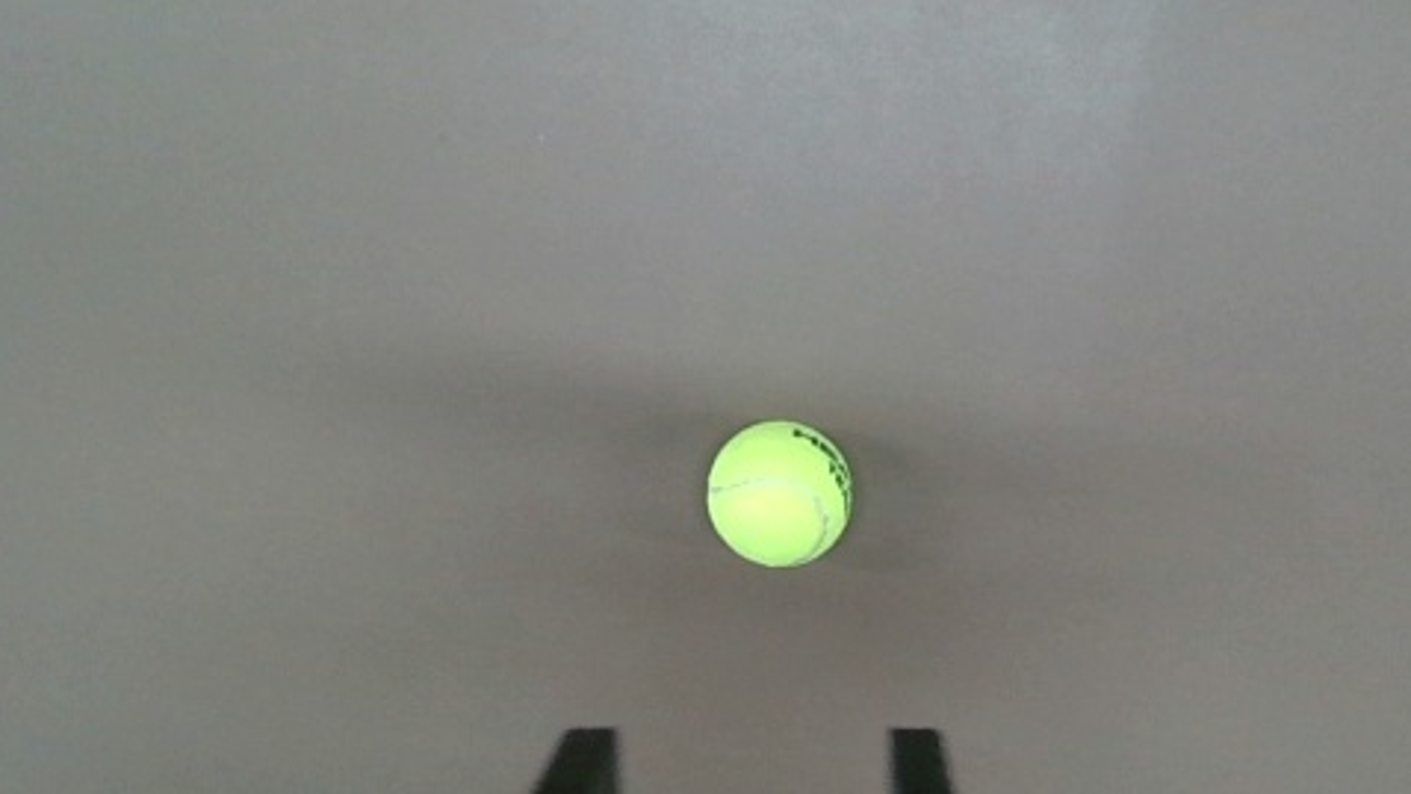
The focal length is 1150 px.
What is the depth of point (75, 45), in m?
0.519
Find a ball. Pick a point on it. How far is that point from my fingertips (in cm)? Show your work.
Where the fingertips would meet: at (749, 790), depth ~ 16.4 cm
Ball: at (780, 497), depth ~ 48.1 cm
Ahead = object depth - fingertip depth = 48.1 - 16.4 = 31.7 cm
Right of the fingertips ~ -0.7 cm
Down from the fingertips ~ -0.4 cm
Distance = sqrt(ahead**2 + right**2 + down**2) = sqrt(31.7**2 + (-0.7)**2 + (-0.4)**2) = 31.7 cm
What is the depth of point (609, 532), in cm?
55.9
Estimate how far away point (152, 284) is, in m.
0.539
